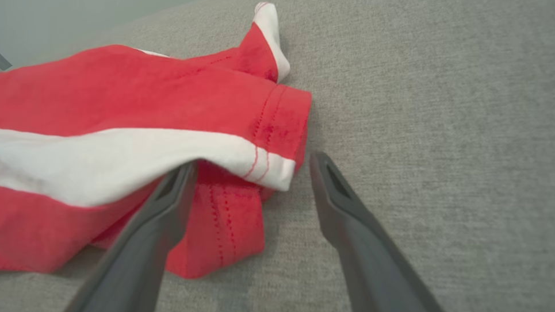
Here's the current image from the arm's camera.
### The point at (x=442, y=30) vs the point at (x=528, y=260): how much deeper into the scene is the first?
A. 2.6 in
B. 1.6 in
A.

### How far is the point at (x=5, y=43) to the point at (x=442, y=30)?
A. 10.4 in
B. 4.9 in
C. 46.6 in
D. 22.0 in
C.

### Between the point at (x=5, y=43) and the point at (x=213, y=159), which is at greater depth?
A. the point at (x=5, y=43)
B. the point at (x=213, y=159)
A.

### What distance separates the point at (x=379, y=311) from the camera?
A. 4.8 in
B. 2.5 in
B.

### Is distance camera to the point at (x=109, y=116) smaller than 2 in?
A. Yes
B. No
B.

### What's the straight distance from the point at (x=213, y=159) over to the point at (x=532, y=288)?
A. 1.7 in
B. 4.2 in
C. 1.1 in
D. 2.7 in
B.

